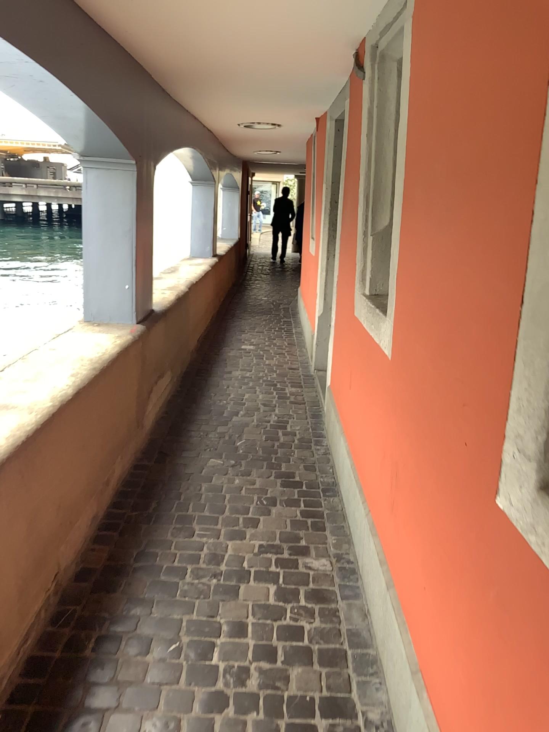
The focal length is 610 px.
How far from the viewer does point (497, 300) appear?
3.47ft

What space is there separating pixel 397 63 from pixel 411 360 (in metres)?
1.14

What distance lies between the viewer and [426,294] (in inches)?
60.2

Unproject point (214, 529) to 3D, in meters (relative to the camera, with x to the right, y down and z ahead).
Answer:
(-0.25, 0.72, 2.57)

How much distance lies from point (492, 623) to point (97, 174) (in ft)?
9.33

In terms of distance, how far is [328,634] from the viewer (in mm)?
1981

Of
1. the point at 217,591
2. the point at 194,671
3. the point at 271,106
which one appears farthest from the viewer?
the point at 271,106

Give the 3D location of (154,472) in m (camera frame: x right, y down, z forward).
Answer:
(-0.60, 0.57, 3.07)

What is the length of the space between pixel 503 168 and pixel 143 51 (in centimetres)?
219

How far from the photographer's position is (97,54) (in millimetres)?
2393

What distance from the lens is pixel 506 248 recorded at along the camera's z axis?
3.35ft

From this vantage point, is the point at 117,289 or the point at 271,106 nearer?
the point at 117,289

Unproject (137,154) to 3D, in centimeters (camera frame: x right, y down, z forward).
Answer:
(-74, -111, 333)

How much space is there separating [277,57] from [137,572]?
233 cm

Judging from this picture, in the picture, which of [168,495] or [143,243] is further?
[143,243]

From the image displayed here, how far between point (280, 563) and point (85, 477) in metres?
0.84

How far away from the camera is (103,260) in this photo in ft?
10.9

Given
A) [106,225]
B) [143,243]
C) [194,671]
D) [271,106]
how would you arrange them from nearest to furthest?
[194,671], [106,225], [143,243], [271,106]

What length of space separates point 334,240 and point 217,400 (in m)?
1.41

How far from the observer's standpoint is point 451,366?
1.31 meters

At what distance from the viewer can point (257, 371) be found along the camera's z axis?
16.0 ft

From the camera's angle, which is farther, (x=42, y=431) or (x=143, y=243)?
(x=143, y=243)

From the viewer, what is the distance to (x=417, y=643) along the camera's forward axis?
153cm
